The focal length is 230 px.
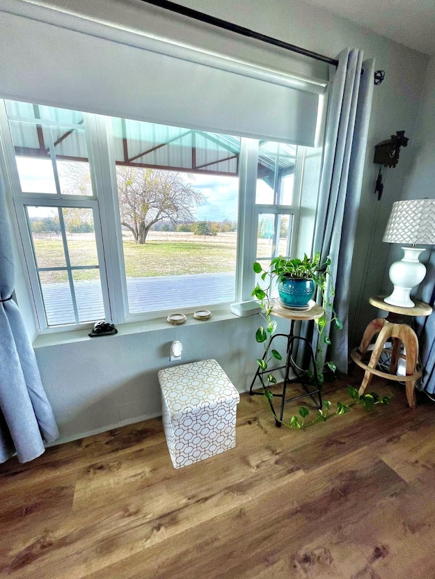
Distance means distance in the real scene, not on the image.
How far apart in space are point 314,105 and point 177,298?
1499mm

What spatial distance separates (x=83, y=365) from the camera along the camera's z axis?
1298 millimetres

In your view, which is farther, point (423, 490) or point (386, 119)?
point (386, 119)

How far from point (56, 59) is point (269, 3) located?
3.63 feet

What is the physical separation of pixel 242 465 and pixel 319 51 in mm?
2378

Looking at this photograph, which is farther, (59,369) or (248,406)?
(248,406)

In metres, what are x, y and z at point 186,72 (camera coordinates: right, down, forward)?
(-0.15, -1.07, 1.16)

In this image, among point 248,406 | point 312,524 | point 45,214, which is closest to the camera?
point 312,524

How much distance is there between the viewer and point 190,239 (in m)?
1.52

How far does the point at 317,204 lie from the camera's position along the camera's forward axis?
1.58 metres

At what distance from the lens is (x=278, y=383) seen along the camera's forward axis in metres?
1.88

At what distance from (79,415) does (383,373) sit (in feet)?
6.45

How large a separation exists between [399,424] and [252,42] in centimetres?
239

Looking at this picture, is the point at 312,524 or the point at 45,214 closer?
the point at 312,524

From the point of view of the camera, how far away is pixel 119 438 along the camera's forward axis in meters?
1.38

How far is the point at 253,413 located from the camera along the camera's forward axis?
1.58 metres

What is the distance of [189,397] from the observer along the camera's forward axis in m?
1.22

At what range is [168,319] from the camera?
58.8 inches

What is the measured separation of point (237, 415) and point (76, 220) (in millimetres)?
1549

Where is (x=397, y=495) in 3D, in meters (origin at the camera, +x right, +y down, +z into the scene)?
(0.87, 0.99, 1.11)

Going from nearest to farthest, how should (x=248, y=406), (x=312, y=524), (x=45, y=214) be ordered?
(x=312, y=524) → (x=45, y=214) → (x=248, y=406)

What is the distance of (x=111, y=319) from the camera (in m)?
1.43

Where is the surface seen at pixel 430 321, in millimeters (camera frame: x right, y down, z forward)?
(1523, 233, 1657)
